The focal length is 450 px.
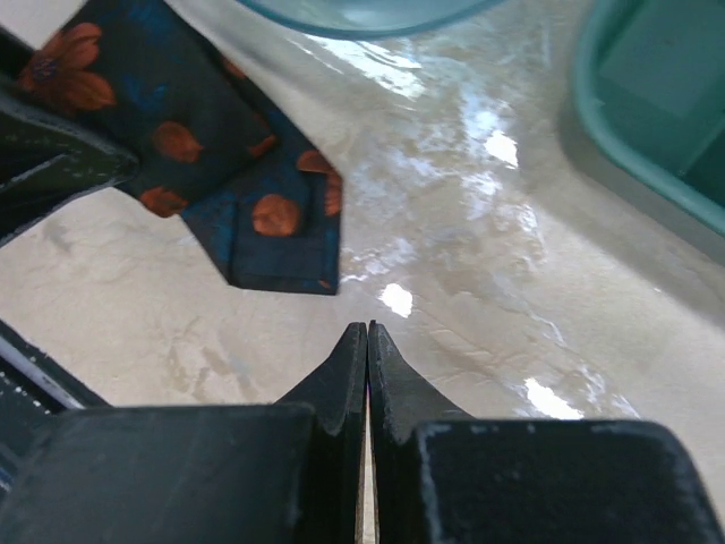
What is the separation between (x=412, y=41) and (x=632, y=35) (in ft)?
0.283

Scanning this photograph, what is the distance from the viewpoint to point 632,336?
0.620 ft

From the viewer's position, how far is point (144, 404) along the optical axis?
10.04 inches

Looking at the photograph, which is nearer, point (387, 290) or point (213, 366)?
point (387, 290)

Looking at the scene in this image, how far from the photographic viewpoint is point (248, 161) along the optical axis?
197 mm

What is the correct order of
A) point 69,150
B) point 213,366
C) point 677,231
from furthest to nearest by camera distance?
point 213,366 > point 677,231 > point 69,150

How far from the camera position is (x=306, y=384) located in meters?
0.092

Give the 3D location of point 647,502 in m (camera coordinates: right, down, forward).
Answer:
(0.018, 0.015, 0.029)

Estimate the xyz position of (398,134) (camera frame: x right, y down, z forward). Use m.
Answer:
(0.012, -0.065, 0.199)

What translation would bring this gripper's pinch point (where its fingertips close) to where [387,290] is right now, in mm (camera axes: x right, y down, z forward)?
(9, -12, 62)

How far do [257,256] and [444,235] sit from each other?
9.1 centimetres

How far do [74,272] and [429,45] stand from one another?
22.7cm

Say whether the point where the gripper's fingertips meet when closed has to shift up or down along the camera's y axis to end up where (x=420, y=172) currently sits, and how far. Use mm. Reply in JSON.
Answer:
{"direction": "up", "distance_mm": 65}

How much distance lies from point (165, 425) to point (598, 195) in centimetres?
19.2

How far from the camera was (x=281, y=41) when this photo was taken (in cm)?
20.5

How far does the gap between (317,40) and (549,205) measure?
0.127 m

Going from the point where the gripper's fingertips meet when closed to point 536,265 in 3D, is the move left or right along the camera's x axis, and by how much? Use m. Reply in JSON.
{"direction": "right", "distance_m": 0.073}

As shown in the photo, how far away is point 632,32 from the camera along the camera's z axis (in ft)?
0.558

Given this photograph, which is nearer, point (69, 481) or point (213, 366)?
point (69, 481)

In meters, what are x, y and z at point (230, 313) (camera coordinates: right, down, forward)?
(-0.074, 0.018, 0.233)

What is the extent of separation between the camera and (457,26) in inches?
7.35

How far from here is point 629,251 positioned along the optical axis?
0.605 ft

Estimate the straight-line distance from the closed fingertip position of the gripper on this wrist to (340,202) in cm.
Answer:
8.2

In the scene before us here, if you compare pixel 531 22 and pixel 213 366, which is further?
pixel 213 366

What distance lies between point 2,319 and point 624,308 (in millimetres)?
345

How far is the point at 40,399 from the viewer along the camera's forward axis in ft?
0.887

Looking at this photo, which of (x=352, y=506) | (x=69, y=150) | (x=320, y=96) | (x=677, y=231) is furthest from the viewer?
(x=320, y=96)
